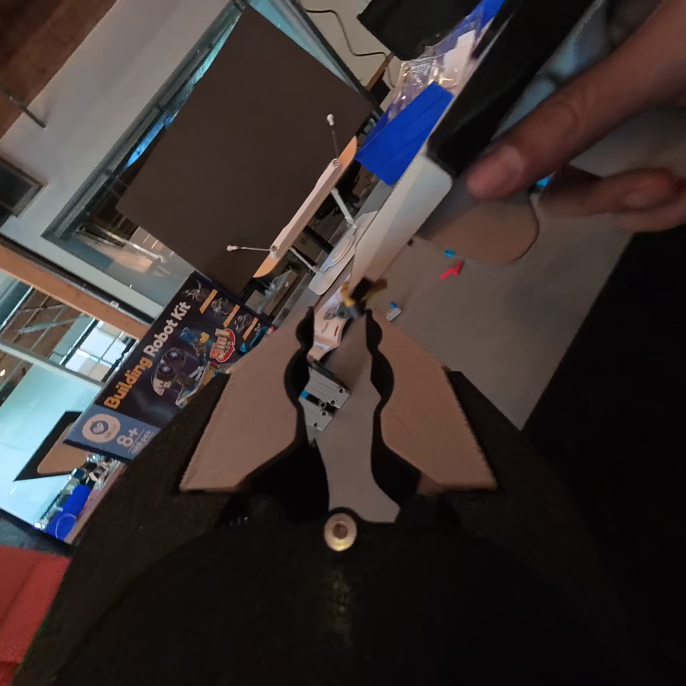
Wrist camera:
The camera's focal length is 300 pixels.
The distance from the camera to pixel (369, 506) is 0.23 metres.
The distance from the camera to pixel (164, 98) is 3.26 metres.
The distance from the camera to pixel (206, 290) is 0.53 metres.
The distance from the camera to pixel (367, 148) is 0.62 metres.
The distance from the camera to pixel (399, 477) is 0.07 metres.
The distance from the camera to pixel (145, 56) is 3.02 metres.
